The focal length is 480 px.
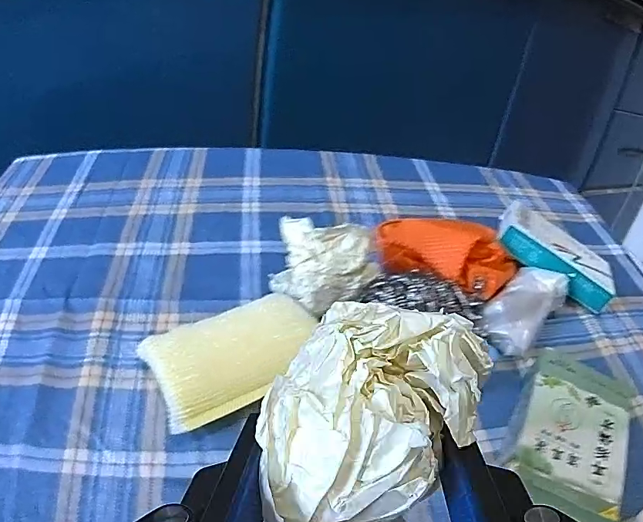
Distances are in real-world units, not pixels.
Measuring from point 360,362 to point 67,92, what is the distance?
1.765ft

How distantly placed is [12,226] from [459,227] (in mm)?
324

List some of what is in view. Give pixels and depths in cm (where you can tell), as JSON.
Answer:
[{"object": "checked bench", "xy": [11, 394], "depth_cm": 20.1}, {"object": "small clear plastic bag", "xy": [527, 305]}, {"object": "orange cloth", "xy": [442, 247], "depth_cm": 26.6}, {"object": "steel scourer", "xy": [419, 298]}]

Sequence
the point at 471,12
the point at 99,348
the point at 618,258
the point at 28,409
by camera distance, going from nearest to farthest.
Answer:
the point at 28,409, the point at 99,348, the point at 618,258, the point at 471,12

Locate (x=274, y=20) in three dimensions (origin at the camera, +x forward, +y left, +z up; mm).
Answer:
(542, 64, 302)

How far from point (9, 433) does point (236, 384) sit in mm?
120

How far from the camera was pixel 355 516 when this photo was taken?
0.281 ft

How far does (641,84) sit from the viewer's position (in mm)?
916

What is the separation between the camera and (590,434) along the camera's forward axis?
183mm

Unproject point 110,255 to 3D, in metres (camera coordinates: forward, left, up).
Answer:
(0.292, 0.139, 0.006)

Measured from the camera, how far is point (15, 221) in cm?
31.5

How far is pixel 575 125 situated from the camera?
2.989 feet

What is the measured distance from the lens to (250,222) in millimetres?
333

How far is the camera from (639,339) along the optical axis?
0.27 meters

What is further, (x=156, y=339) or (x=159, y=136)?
(x=159, y=136)

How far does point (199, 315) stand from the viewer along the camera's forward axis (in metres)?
0.26

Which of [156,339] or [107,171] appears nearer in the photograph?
[156,339]

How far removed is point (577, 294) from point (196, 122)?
0.49 meters
